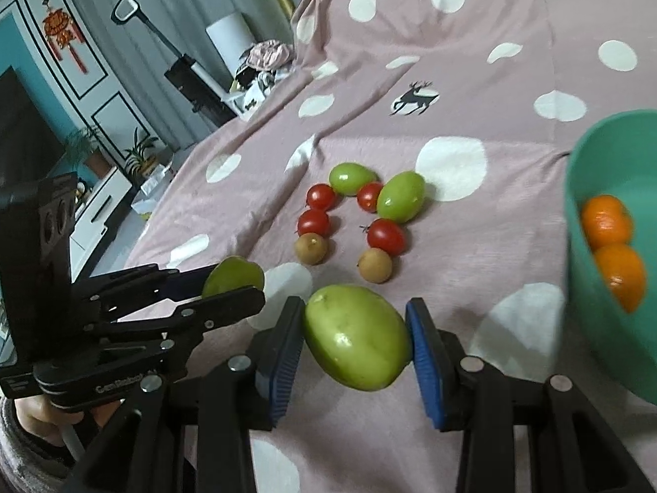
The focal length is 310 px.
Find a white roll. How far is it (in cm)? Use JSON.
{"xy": [231, 35], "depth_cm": 96.2}
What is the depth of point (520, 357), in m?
0.14
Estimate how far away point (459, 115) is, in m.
0.33
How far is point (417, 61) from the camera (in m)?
0.49
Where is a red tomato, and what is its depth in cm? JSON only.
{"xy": [385, 234], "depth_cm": 23.3}
